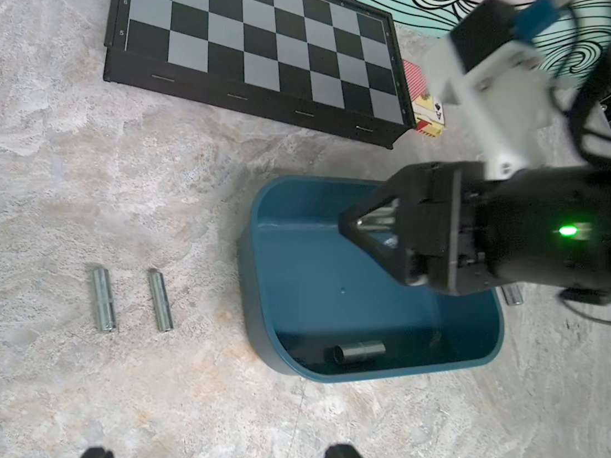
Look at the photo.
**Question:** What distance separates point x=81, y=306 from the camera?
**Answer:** 259 mm

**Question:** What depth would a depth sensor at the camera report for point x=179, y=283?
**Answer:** 307 mm

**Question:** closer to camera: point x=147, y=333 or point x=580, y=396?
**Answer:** point x=147, y=333

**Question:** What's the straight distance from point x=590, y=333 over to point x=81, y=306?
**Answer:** 591 mm

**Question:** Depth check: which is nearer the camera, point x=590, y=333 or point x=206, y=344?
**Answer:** point x=206, y=344

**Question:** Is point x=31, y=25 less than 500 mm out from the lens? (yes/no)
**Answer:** yes

